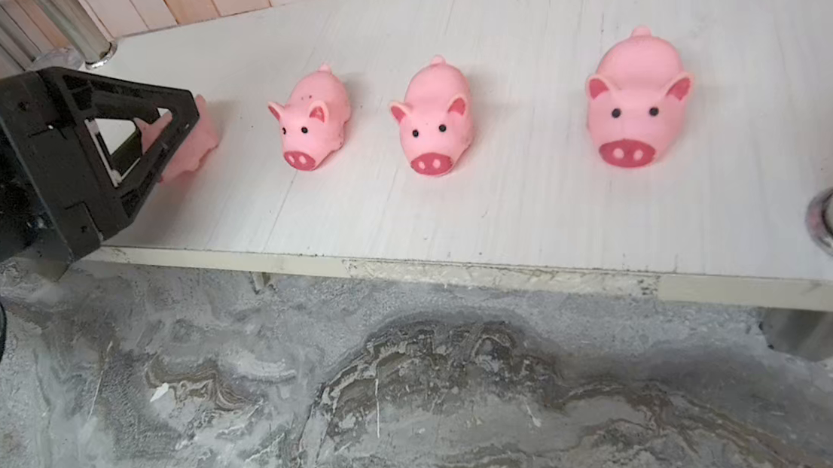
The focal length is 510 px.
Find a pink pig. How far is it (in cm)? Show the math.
Pixel: (640, 86)
Opposite edges: (595, 73), (680, 131)
Size in the image = √((680 − 595)² + (131 − 73)²) = 103 px
Real size ≈ 3.6 cm
Distance from the camera = focal length × real size ÷ size in the image = 510 × 3.6 ÷ 103 = 17.8 cm
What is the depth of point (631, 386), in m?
0.21
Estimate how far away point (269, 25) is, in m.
0.36
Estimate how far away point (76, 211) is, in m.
0.20
